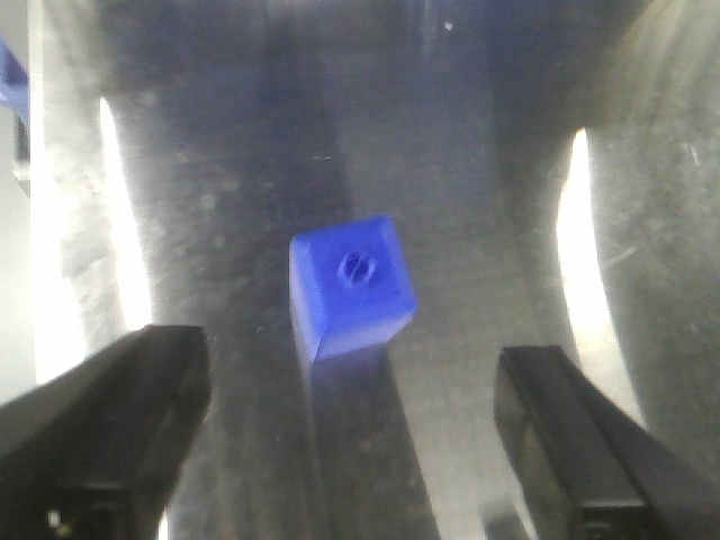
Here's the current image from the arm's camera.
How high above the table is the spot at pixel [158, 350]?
around 0.183 m
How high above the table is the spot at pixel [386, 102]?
around 0.000 m
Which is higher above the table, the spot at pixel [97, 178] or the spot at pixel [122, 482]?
the spot at pixel [122, 482]
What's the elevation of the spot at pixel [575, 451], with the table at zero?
around 0.206 m
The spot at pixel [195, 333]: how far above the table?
around 0.177 m
